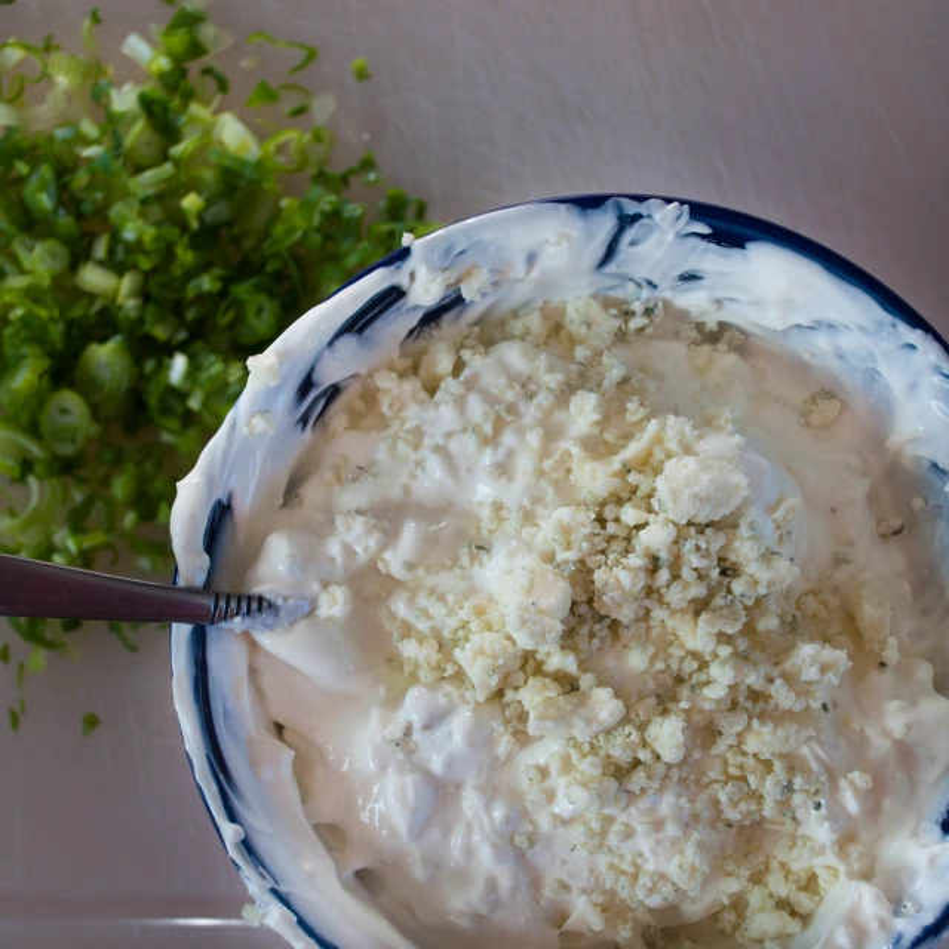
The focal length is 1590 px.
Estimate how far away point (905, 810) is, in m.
0.280
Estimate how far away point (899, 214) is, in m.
0.343
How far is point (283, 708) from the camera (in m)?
0.288
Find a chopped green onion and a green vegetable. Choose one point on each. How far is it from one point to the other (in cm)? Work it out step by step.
Chopped green onion: pixel (288, 45), depth ≈ 34.1 cm
Green vegetable: pixel (65, 423), depth ≈ 32.7 cm
Gap in the image plane ≈ 9.3 cm
Depth gap = 34.1 - 32.7 = 1.4 cm
Total distance = sqrt(gap in the image plane^2 + depth gap^2) = sqrt(9.3^2 + 1.4^2) = 9.4 cm
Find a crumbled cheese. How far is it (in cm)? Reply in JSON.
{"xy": [700, 490], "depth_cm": 26.3}
